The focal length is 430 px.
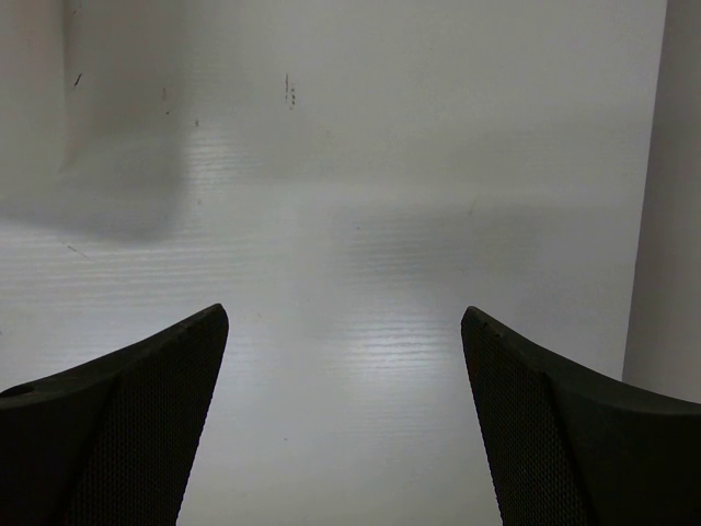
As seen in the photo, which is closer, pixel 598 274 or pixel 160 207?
pixel 160 207

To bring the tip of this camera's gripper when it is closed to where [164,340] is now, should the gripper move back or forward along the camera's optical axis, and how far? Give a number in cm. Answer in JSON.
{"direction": "back", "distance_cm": 4.2}

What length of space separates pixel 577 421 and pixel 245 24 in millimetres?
250

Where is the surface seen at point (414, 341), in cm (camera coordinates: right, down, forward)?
(3.7, 5.5, 29.0)

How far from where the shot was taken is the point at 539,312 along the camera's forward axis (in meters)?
0.295

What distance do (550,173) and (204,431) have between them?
0.285 m

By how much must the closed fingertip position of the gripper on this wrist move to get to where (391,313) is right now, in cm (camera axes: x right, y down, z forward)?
(2.7, 1.6, 13.5)

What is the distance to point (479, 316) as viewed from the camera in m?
0.131

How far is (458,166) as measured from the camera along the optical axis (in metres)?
0.267

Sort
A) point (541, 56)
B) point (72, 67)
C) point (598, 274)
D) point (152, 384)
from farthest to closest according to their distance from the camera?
point (598, 274) → point (541, 56) → point (72, 67) → point (152, 384)

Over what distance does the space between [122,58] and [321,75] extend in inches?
4.33

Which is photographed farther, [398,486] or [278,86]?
[398,486]

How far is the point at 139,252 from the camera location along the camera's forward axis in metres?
0.259

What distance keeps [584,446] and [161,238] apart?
0.250m

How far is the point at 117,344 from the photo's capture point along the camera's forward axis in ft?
0.887

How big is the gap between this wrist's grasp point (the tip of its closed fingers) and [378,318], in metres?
0.137

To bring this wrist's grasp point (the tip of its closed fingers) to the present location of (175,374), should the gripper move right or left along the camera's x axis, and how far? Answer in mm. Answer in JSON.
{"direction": "left", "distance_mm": 41}

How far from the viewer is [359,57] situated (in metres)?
0.247

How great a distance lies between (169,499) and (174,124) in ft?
0.671

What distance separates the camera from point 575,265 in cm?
29.0

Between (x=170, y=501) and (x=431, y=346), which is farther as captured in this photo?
(x=431, y=346)

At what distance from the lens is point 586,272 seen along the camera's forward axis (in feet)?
0.957

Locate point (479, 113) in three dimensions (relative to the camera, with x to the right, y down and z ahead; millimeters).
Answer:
(72, -89, 261)

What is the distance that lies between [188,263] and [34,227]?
0.090m

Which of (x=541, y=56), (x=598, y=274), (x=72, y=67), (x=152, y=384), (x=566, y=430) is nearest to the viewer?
(x=566, y=430)

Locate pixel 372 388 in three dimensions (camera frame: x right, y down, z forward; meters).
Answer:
(0.009, 0.088, 0.295)

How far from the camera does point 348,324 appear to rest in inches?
11.14
